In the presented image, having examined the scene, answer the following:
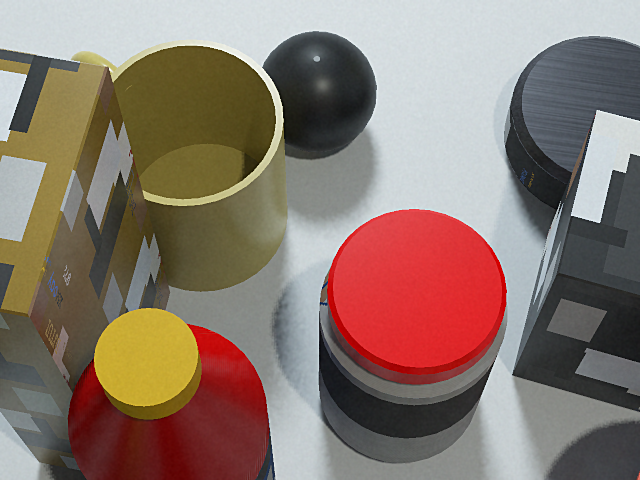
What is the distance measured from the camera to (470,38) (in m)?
0.64

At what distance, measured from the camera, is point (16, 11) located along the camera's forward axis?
644 millimetres

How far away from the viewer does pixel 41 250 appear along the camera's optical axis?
1.236ft

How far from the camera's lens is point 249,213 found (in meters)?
0.53

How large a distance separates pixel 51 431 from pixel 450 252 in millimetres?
171

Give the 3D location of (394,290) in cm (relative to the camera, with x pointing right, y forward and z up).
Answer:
(2.7, 45.3, -1.8)

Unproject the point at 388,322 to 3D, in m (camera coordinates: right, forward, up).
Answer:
(0.024, 0.448, -0.029)

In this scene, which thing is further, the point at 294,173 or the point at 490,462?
the point at 294,173

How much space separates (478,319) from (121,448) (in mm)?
138

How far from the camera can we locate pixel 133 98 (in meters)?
0.55

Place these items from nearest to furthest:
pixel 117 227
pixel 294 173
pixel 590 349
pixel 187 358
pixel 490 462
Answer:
pixel 187 358 < pixel 117 227 < pixel 590 349 < pixel 490 462 < pixel 294 173

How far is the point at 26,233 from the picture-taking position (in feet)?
1.24

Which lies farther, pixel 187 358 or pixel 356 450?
pixel 356 450

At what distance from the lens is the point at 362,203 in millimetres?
598

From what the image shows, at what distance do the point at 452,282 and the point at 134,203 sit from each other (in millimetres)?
124

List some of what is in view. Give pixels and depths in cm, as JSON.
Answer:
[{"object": "mug", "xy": [203, 150], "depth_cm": 60.6}, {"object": "box", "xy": [64, 239], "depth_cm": 39.0}]

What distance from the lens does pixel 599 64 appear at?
1.938 ft

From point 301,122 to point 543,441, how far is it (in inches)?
7.03
